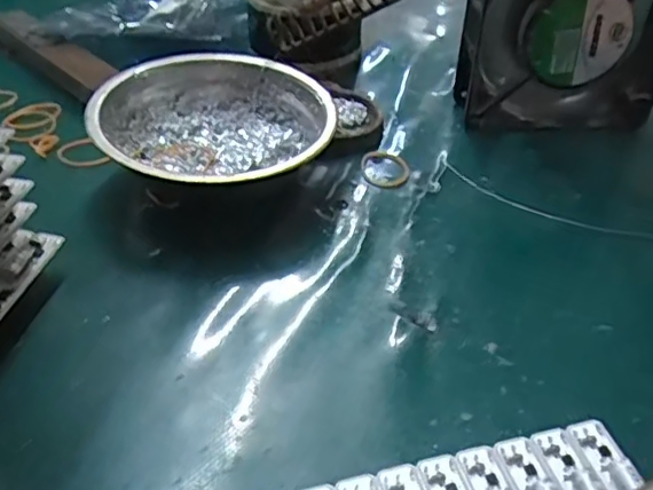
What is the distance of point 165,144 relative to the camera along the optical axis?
37.8 centimetres

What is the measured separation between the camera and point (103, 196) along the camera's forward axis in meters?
0.364

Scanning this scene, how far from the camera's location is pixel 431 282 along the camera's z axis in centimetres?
30.9

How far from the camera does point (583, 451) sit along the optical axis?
240 mm

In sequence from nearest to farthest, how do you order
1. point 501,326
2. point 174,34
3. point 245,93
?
point 501,326 → point 245,93 → point 174,34

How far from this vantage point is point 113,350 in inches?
10.73

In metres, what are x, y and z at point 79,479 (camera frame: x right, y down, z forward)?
(-0.085, 0.081, 0.229)

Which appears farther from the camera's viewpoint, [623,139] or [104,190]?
[623,139]

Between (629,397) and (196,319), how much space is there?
179 millimetres

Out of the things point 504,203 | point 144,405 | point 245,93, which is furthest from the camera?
point 245,93

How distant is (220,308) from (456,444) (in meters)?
0.115

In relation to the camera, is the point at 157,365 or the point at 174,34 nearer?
the point at 157,365

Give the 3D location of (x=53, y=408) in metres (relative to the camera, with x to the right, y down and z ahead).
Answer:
(-0.103, 0.062, 0.251)

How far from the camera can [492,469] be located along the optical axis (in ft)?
0.764

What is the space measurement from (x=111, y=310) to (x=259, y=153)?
0.120m

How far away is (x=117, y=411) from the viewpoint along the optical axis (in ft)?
0.823

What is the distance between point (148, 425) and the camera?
246 mm

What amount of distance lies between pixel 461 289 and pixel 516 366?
0.047 m

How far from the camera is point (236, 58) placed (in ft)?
1.333

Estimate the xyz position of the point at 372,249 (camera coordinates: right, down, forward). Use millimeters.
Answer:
(23, 2, 328)

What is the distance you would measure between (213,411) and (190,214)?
0.435ft

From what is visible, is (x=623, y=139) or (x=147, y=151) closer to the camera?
(x=147, y=151)
